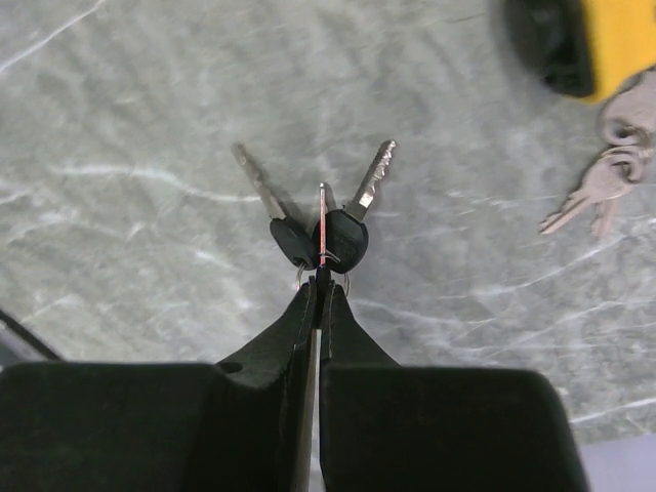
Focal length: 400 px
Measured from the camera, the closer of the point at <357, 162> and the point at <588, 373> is the point at <357, 162>.
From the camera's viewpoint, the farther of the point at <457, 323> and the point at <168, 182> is the point at <457, 323>.
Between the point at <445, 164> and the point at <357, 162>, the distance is 3.2 centimetres.
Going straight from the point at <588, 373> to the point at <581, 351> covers 2.0 centimetres.
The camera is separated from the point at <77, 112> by 13.8 centimetres.
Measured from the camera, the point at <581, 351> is 20.5 centimetres away.
